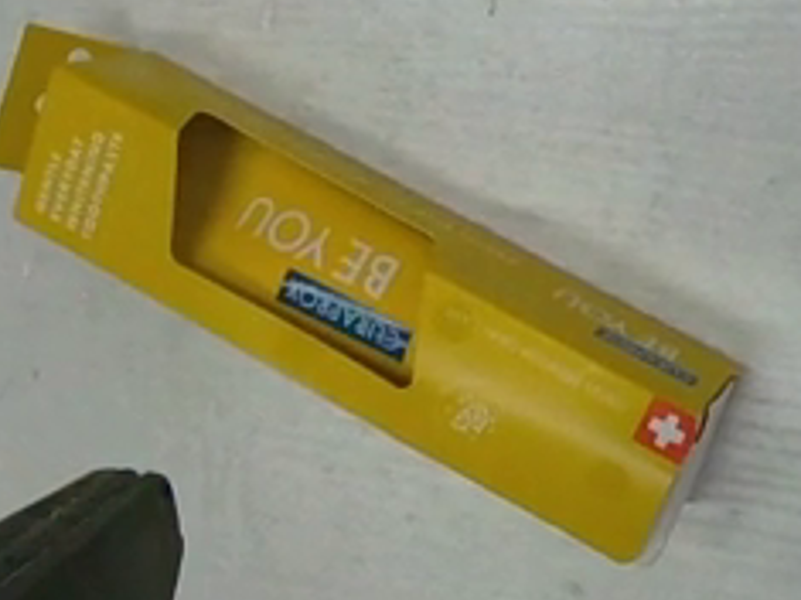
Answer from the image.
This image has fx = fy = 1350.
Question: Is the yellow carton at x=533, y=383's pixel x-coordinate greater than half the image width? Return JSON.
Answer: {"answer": "yes"}

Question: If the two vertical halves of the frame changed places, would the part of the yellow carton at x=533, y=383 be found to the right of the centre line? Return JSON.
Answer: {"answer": "no"}

